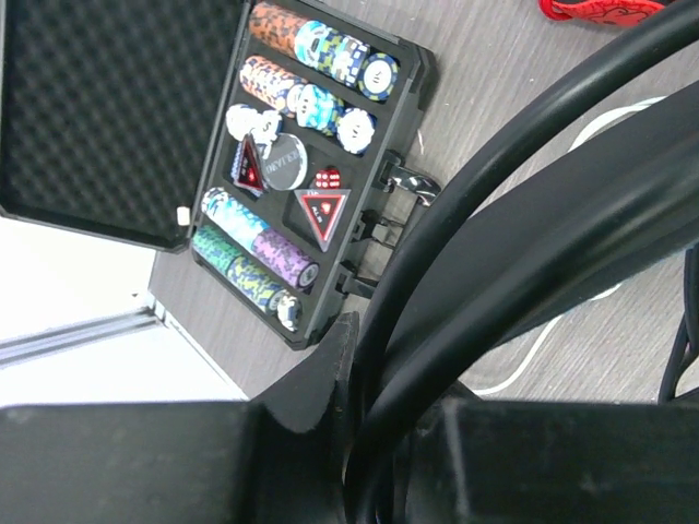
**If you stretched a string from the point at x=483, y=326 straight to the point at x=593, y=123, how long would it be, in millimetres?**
348 millimetres.

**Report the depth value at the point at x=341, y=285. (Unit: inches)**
19.1 inches.

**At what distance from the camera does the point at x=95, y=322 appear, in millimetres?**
775 millimetres.

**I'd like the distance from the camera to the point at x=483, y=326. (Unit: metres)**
0.070 metres.

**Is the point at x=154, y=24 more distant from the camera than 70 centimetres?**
No.

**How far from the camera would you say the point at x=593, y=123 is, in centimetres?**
35.1 centimetres.

